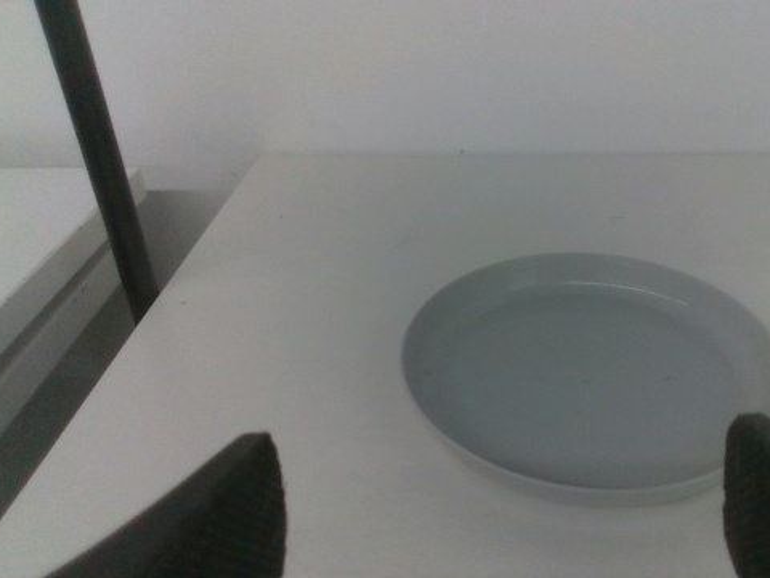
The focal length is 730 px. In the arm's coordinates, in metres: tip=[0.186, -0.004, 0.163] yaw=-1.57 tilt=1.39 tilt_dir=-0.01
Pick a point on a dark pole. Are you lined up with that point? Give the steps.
Dark pole: at (132, 275)
Going straight down, the gripper lands: below the picture
Offset right in the picture ~ -0.206 m
Offset up in the picture ~ 0.283 m
Picture right, in the arm's axes = (cos(yaw), sin(yaw)) = (cos(-1.57), sin(-1.57)) = (0.001, -1.000)
Picture up, in the arm's axes = (-sin(yaw), cos(yaw)) = (1.000, 0.001)
Move = offset right * picture right + offset up * picture up = -0.206 * (0.001, -1.000) + 0.283 * (1.000, 0.001) = (0.283, 0.206) m
Goal = tip + move = (0.186, -0.004) + (0.283, 0.206) = (0.469, 0.202) m
Length of the move = sqrt(0.283**2 + 0.206**2) = 0.350 m
Lined up (within 0.02 m)? 0.350 >= 0.02, so no
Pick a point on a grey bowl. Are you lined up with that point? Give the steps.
Grey bowl: at (589, 362)
Going straight down, the gripper lands: below the picture
Offset right in the picture ~ 0.056 m
Offset up in the picture ~ 0.224 m
Picture right, in the arm's axes = (cos(yaw), sin(yaw)) = (cos(-1.57), sin(-1.57)) = (0.001, -1.000)
Picture up, in the arm's axes = (-sin(yaw), cos(yaw)) = (1.000, 0.001)
Move = offset right * picture right + offset up * picture up = 0.056 * (0.001, -1.000) + 0.224 * (1.000, 0.001) = (0.224, -0.056) m
Goal = tip + move = (0.186, -0.004) + (0.224, -0.056) = (0.410, -0.060) m
Length of the move = sqrt(0.224**2 + (-0.056)**2) = 0.231 m
Lined up (within 0.02 m)? 0.231 >= 0.02, so no
